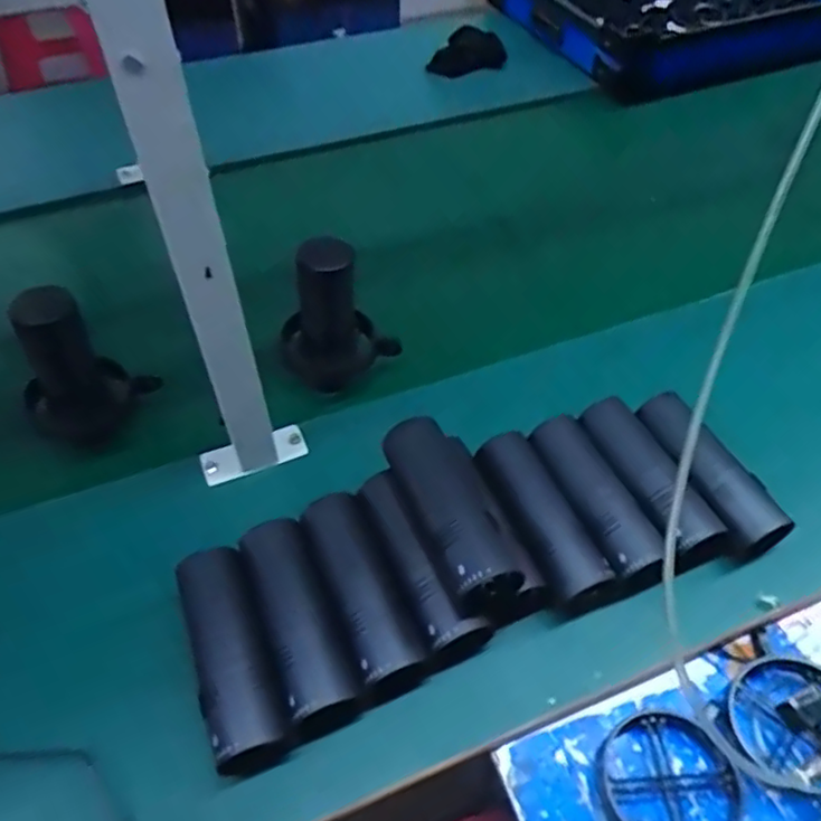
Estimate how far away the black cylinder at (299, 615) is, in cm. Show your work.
Edges: (270, 521), (332, 729)
Physical size: about 17.2 cm
Apparent size = sqrt((332 - 270)^2 + (729 - 521)^2) = 217 px
Focal length: about 710 px
Depth = focal length * physical size / apparent size = 710 * 17.2 / 217 = 56.3 cm
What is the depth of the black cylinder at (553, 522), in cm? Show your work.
Edges: (491, 439), (593, 596)
Physical size: about 16.4 cm
Apparent size = sqrt((593 - 491)^2 + (596 - 439)^2) = 187 px
Depth = focal length * physical size / apparent size = 710 * 16.4 / 187 = 62.3 cm
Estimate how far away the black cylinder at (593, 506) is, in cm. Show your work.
Edges: (552, 418), (654, 575)
Physical size: about 16.7 cm
Apparent size = sqrt((654 - 552)^2 + (575 - 418)^2) = 187 px
Depth = focal length * physical size / apparent size = 710 * 16.7 / 187 = 63.4 cm
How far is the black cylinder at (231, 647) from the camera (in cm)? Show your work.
Edges: (201, 550), (257, 769)
Physical size: about 17.2 cm
Apparent size = sqrt((257 - 201)^2 + (769 - 550)^2) = 226 px
Depth = focal length * physical size / apparent size = 710 * 17.2 / 226 = 54.0 cm
